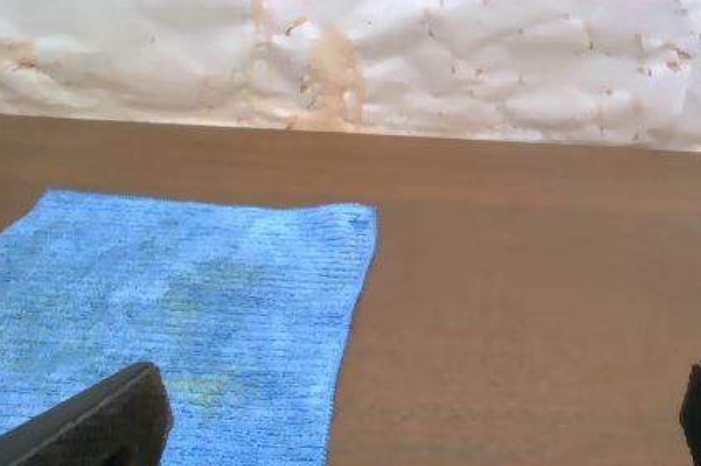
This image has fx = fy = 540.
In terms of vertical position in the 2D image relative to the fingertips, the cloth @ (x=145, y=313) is further up.
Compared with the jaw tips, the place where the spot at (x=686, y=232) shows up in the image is higher.
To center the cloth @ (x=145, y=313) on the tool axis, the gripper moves 18.7 centimetres to the left and 14.8 centimetres down.
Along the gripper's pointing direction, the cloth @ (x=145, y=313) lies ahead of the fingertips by 19.4 centimetres.
